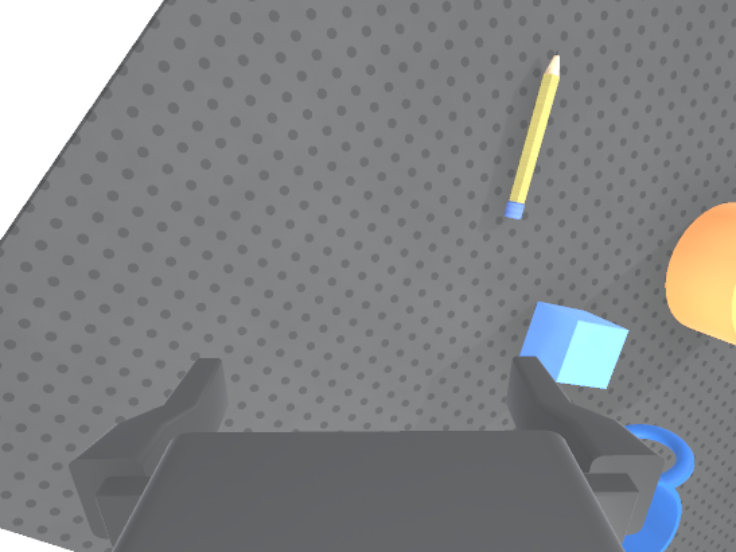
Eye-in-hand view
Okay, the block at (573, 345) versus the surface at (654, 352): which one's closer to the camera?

block at (573, 345)

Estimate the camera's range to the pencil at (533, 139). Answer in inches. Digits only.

10.6

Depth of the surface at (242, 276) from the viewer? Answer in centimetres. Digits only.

25.1

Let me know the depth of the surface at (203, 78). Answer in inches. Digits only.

8.8

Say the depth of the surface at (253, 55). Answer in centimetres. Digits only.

22.8

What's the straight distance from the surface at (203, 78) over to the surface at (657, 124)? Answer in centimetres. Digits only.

27.3

